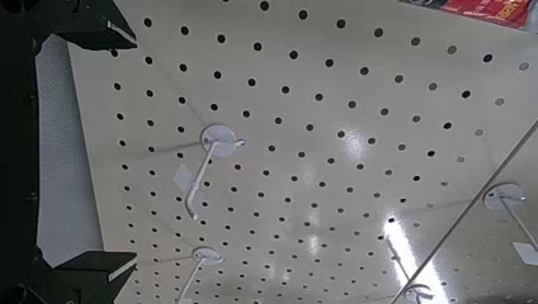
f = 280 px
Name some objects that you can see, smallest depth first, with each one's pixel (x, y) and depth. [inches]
1. white pegboard: [363, 124], 9.5 in
2. white metal hook: [218, 141], 10.1 in
3. white metal hook: [504, 196], 10.7 in
4. white metal hook: [206, 256], 13.6 in

